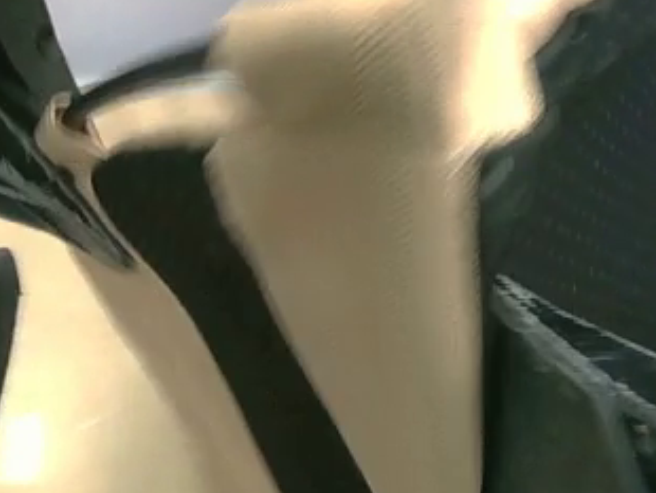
<question>What is the Euclidean distance between point (161, 445) and point (75, 193) in centimeters? A rough figure will do. Answer in a sentence.</question>
<answer>Taking depth into account, point (161, 445) and point (75, 193) are 33 centimetres apart.</answer>
<question>What is the Euclidean distance between point (147, 193) and point (479, 479) in centimeters? A rough figure will do. Answer in a sentence.</question>
<answer>Taking depth into account, point (147, 193) and point (479, 479) are 12 centimetres apart.</answer>
<question>What is the Euclidean distance between point (32, 24) and point (485, 312) in centimeters? A rough figure will do. Answer in a sentence.</question>
<answer>Taking depth into account, point (32, 24) and point (485, 312) are 16 centimetres apart.</answer>
